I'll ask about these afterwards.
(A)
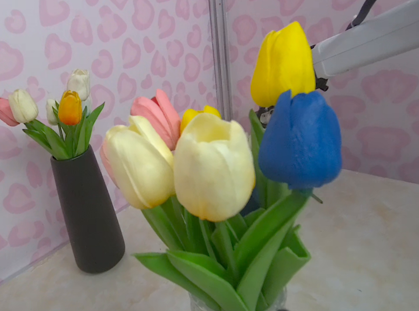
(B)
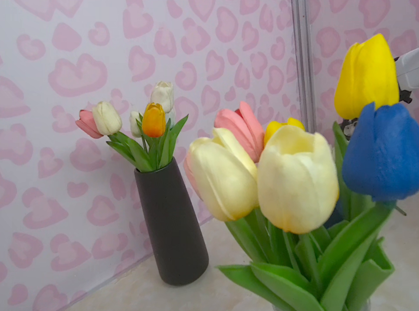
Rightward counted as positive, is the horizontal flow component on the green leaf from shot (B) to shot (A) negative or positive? negative
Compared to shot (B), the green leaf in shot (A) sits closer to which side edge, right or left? left
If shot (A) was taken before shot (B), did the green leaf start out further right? no
